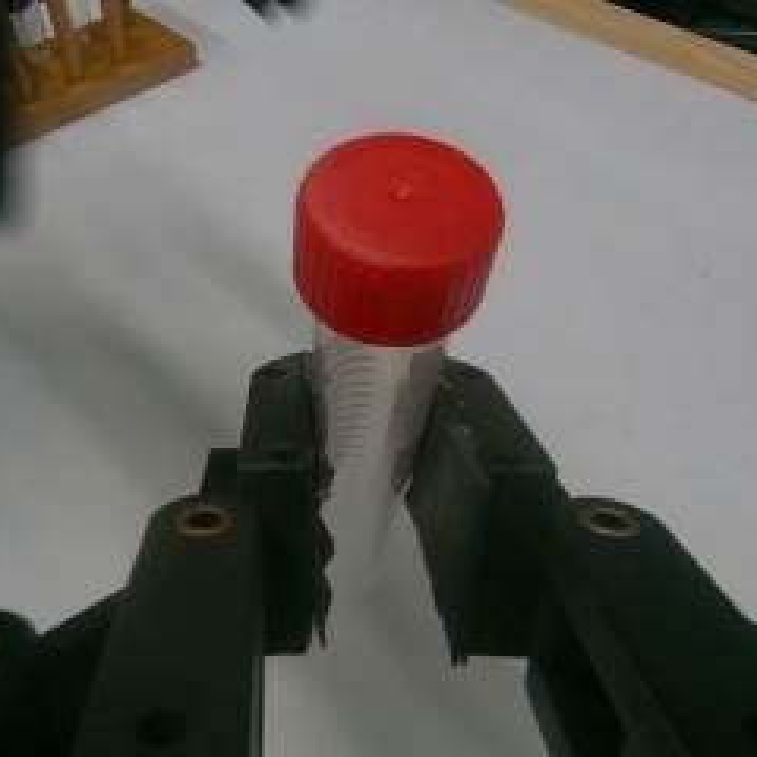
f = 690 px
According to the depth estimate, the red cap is 6 centimetres from the camera.
